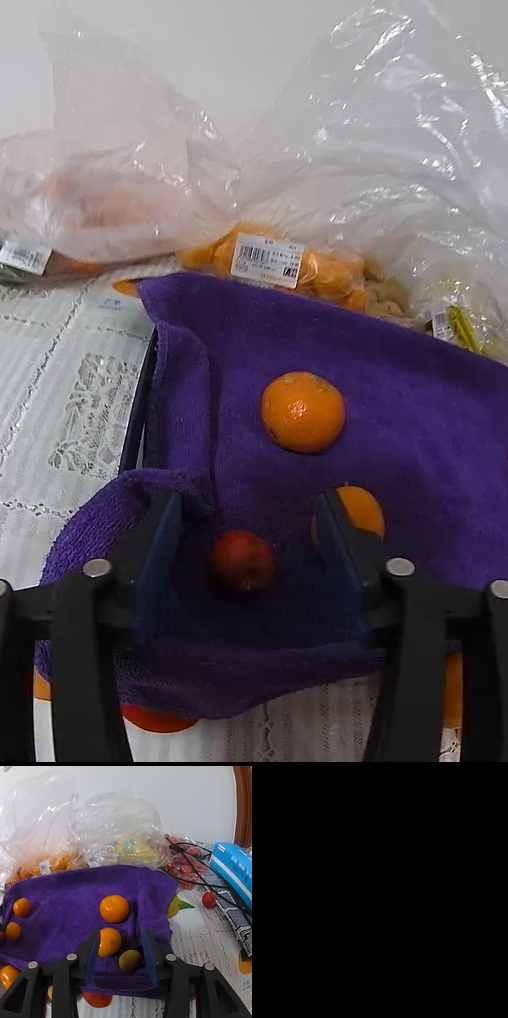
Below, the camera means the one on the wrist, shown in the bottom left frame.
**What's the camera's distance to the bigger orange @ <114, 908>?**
Its depth is about 174 millimetres.

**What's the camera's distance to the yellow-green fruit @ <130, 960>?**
Its depth is about 121 millimetres.

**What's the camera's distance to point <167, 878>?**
Its depth is about 226 millimetres.

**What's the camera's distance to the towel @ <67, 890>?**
Its depth is about 263 millimetres.

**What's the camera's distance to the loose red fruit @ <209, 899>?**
Its depth is about 185 millimetres.

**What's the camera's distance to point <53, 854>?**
Its depth is about 296 millimetres.

